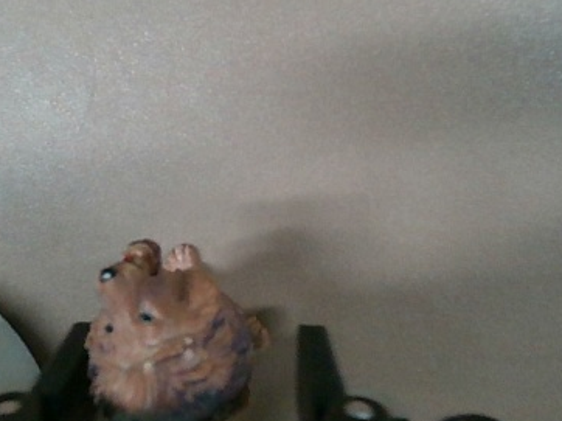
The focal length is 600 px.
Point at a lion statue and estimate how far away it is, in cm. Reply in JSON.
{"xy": [171, 364], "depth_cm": 11.3}
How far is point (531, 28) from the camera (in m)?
0.161
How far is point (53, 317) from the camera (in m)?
0.194
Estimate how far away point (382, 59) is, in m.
0.169
